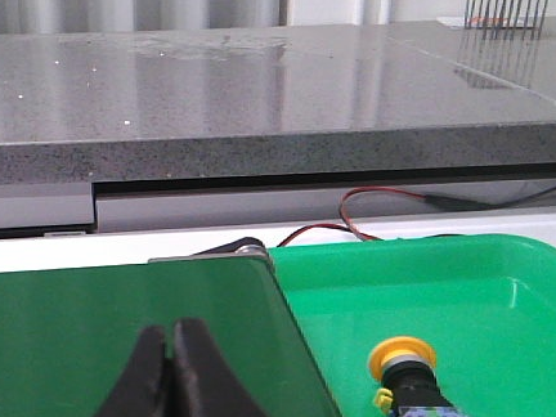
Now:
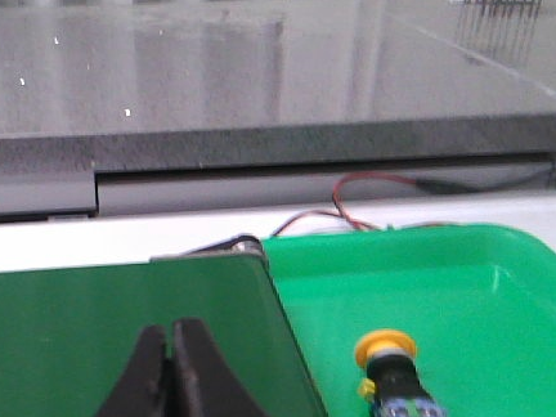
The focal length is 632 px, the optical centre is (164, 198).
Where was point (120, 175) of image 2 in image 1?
[119, 189]
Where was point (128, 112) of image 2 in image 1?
[127, 123]
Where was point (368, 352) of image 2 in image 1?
[383, 360]
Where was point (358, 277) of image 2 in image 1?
[369, 288]
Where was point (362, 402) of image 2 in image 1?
[378, 413]
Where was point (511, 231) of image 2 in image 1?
[528, 239]
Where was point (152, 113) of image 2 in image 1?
[152, 123]
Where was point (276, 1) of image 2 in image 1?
[276, 28]
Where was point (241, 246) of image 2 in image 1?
[245, 249]
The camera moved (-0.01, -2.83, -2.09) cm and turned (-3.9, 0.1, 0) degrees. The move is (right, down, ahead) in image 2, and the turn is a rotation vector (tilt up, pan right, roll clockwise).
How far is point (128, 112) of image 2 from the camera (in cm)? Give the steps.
Same point in image 1: (127, 123)
Lens distortion: small
With the camera's turn undone = (127, 123) rotated by (3.9, -0.1, 0) degrees = (125, 79)
Parallax in y = 79 - 112 = -33 px
Pixels from centre = 79 - 198 = -119 px
Depth = (focal length × move down - pixels from centre × move ahead) / parallax = (632 × (-2.83) - (-119) × (-2.09)) / (-33) = (-1788.56 - 248.71) / (-33) = -2037.27 / (-33) = 61.7 cm
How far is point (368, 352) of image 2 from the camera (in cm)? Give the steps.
Same point in image 1: (383, 360)
Lens distortion: small
With the camera's turn undone = (383, 360) rotated by (3.9, -0.1, 0) degrees = (379, 315)
Parallax in y = 315 - 352 = -37 px
Pixels from centre = 315 - 198 = 117 px
Depth = (focal length × move down - pixels from centre × move ahead) / parallax = (632 × (-2.83) - 117 × (-2.09)) / (-37) = (-1788.56 - (-244.53)) / (-37) = -1544.03 / (-37) = 41.7 cm
